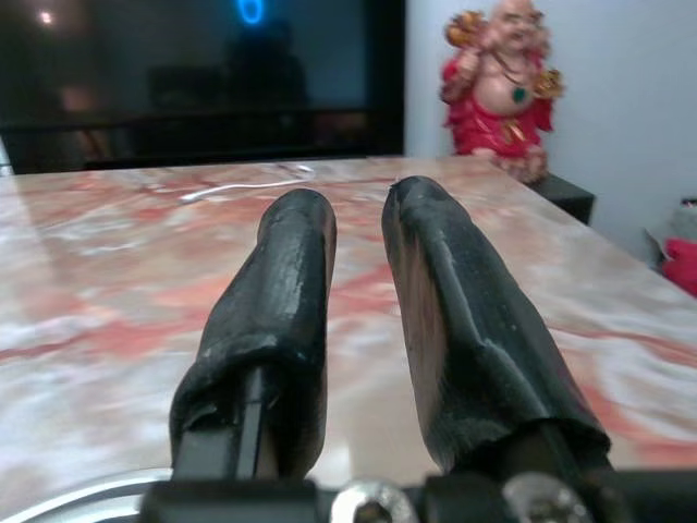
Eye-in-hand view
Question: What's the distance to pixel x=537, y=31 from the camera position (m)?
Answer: 1.123

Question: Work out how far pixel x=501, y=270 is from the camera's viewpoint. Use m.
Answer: 0.073

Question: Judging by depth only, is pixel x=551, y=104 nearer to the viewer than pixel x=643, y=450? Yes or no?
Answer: no

